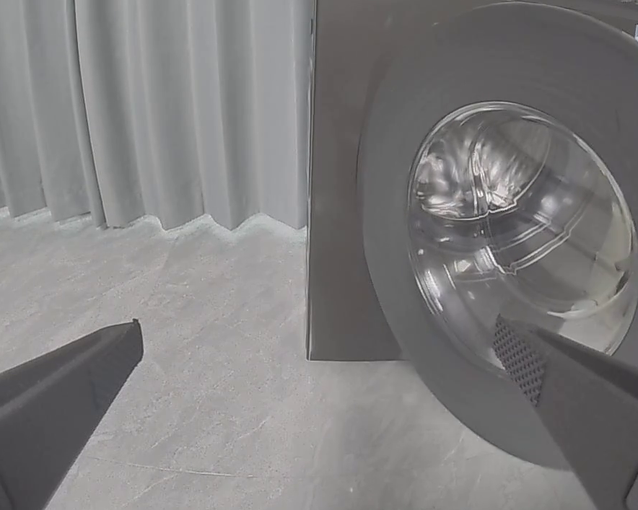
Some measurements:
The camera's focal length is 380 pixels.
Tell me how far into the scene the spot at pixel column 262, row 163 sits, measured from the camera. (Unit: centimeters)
approx. 112.2 cm

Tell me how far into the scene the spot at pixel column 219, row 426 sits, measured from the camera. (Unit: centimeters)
approx. 70.2 cm

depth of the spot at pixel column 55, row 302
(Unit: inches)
approx. 35.0 in

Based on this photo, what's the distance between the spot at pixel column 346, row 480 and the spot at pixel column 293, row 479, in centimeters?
approx. 8.7 cm

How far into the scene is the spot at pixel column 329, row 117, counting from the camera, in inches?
approx. 19.8 in

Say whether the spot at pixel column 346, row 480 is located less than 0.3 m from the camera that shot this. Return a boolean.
false

